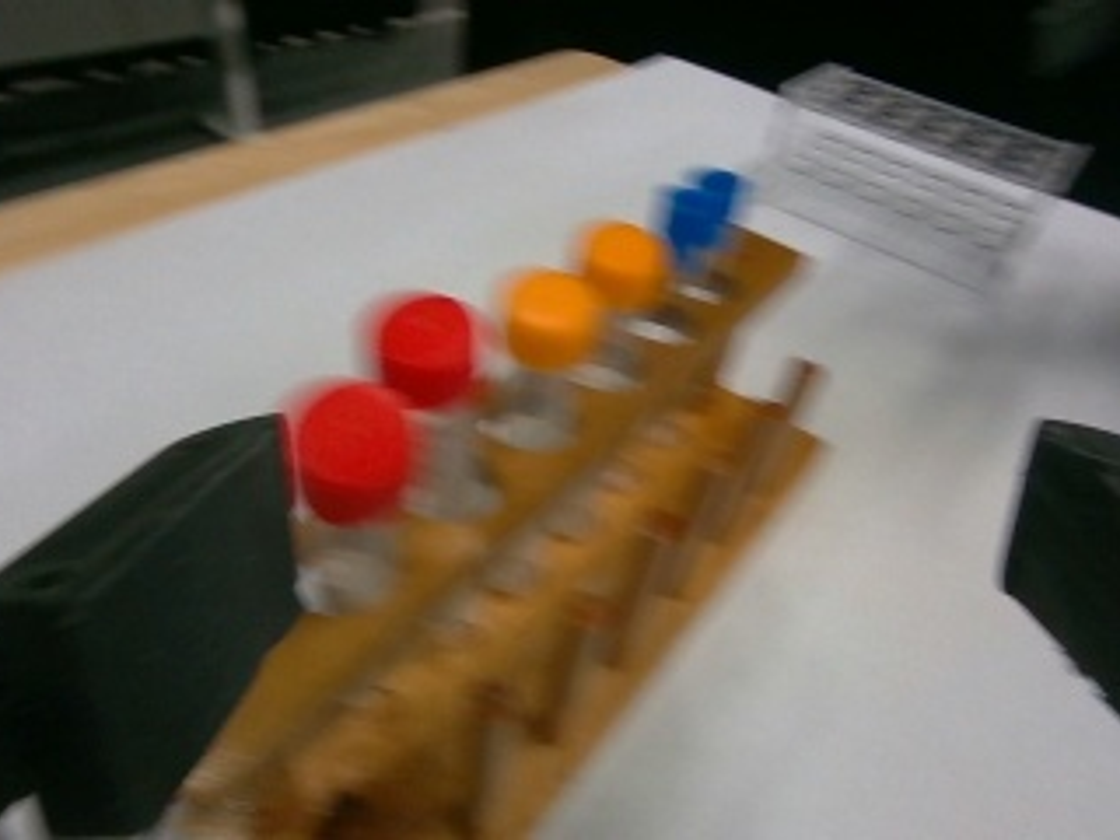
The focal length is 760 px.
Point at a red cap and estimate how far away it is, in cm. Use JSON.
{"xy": [351, 435], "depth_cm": 12.0}
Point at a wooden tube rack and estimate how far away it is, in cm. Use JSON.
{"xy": [425, 712], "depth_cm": 20.2}
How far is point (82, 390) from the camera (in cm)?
29.4
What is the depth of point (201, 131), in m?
1.789
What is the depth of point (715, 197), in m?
0.211
